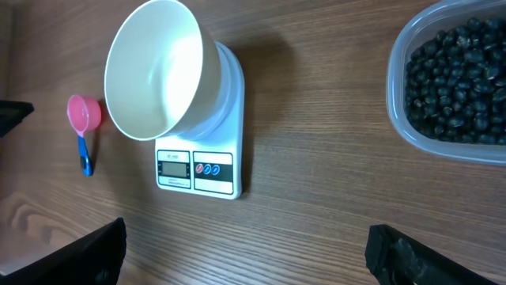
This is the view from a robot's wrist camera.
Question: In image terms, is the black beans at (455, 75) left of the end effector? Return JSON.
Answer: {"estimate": false}

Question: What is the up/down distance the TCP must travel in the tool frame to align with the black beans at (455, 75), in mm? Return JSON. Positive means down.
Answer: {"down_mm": -36}

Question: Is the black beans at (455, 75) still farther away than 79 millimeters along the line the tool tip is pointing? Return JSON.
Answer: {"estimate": true}

